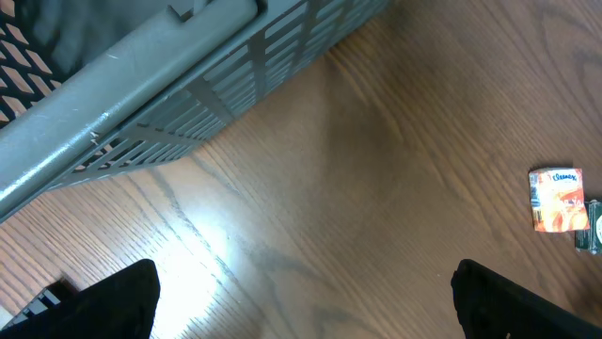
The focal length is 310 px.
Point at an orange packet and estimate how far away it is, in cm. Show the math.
Pixel: (557, 183)
Endpoints: (555, 169), (562, 231)
Apparent size = √((562 − 555)² + (231 − 169)²) = 62 px
True size ≈ 7.3 cm
Depth = focal length × true size ÷ apparent size = 310 × 7.3 ÷ 62 = 36.5 cm
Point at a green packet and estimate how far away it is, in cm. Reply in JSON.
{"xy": [588, 238], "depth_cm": 37.0}
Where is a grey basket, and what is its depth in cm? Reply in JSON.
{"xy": [155, 90], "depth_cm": 11.4}
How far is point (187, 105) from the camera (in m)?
0.168
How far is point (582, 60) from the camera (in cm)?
39.3
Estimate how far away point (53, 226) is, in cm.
33.2
